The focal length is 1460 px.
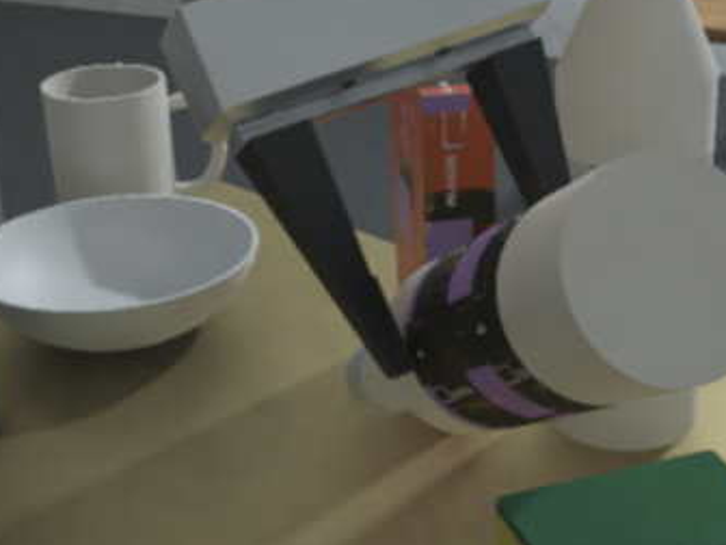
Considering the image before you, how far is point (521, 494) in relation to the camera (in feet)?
2.051

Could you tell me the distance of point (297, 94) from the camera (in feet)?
1.454

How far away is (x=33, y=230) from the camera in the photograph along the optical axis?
0.924m

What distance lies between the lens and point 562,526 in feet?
1.973

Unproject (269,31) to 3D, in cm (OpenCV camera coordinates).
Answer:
(-2.8, -7.2, 44.2)

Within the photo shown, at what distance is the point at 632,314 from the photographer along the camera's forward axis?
1.148ft

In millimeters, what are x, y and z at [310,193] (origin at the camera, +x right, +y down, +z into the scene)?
(-16, -24, 444)

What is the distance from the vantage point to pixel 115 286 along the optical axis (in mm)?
925

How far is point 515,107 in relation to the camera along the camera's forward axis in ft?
1.542

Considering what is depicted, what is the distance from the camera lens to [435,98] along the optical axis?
70.0 cm

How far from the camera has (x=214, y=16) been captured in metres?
0.438
